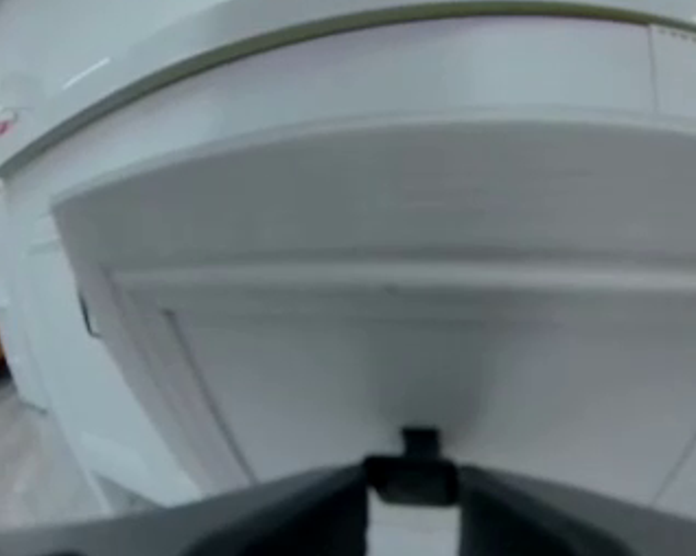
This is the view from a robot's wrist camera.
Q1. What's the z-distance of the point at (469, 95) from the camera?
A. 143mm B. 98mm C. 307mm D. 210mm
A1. D

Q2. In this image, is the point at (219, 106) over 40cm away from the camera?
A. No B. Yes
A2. A

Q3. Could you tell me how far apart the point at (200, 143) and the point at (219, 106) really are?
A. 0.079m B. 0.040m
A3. B

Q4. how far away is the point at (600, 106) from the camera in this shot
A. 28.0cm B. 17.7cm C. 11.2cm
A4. B

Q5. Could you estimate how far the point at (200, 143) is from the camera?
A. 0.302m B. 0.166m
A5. A

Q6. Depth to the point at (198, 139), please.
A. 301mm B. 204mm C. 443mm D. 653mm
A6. A

